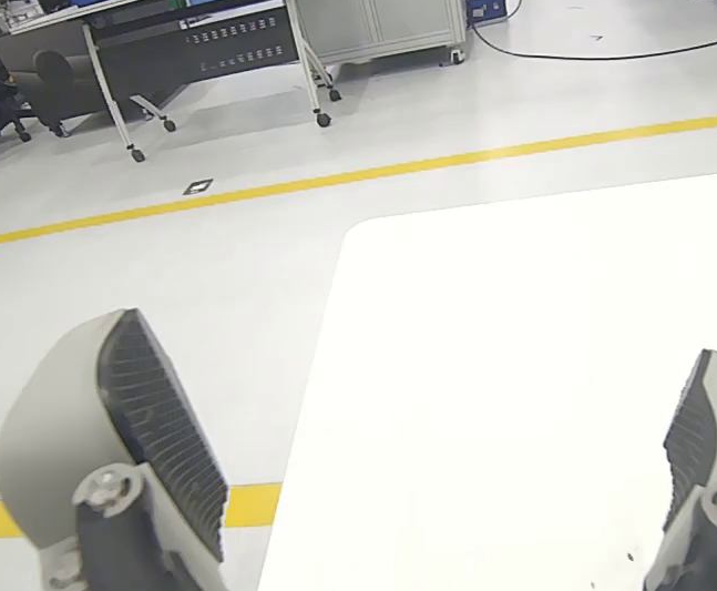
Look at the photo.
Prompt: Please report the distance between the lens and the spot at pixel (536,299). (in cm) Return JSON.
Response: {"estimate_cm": 40}

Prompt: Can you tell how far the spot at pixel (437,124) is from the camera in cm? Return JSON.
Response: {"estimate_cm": 273}

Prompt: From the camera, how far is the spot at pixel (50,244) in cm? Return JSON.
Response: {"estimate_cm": 275}

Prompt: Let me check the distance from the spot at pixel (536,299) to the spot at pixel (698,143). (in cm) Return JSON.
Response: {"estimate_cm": 208}

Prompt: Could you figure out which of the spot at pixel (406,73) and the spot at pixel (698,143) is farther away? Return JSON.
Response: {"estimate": "spot at pixel (406,73)"}

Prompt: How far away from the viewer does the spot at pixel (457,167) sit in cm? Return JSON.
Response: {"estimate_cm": 232}

